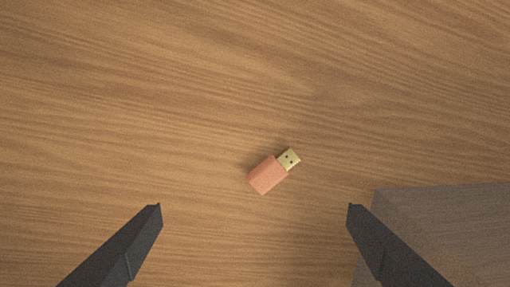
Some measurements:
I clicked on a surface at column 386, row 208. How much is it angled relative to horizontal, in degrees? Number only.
90
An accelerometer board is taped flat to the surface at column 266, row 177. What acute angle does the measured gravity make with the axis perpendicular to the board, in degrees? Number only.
0
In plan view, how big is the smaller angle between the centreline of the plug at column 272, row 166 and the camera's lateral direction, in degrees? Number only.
40
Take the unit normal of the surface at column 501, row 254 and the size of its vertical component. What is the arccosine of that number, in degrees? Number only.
90
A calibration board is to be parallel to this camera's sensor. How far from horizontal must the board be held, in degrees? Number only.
22
